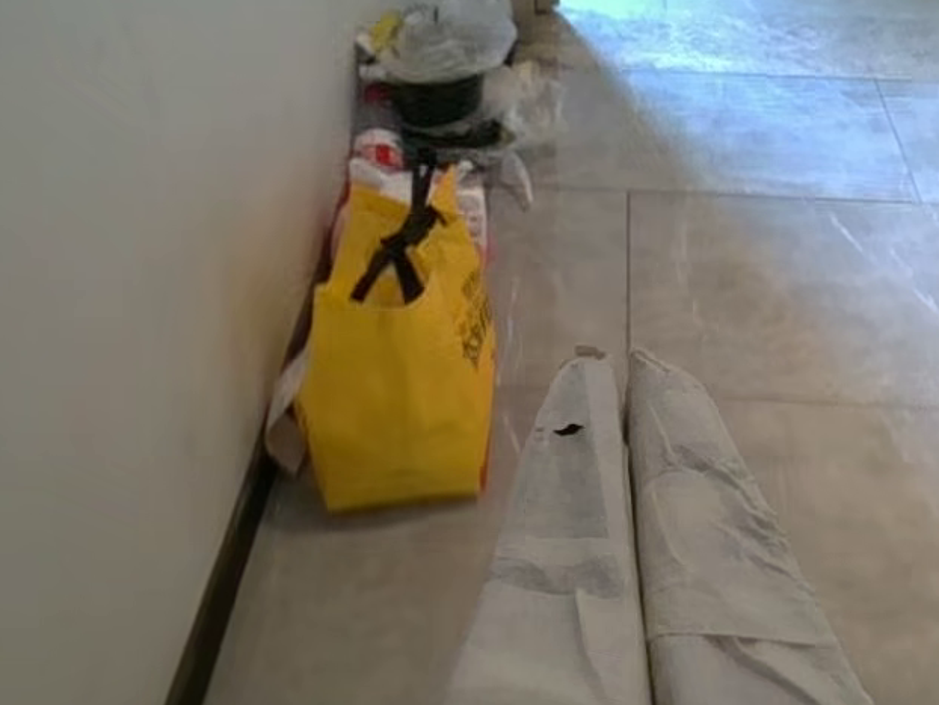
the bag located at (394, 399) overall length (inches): 12.1
